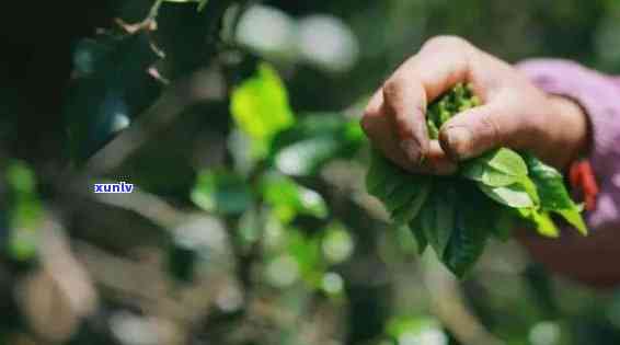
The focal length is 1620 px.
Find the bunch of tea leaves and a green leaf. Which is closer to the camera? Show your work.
Bunch of tea leaves: pixel (471, 194), depth ≈ 90.9 cm
Green leaf: pixel (262, 107), depth ≈ 124.4 cm
Comparison: 90.9 < 124.4
Closer to the camera: bunch of tea leaves
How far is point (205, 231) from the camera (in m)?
1.382
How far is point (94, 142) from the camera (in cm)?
99.7
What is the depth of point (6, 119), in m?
1.594
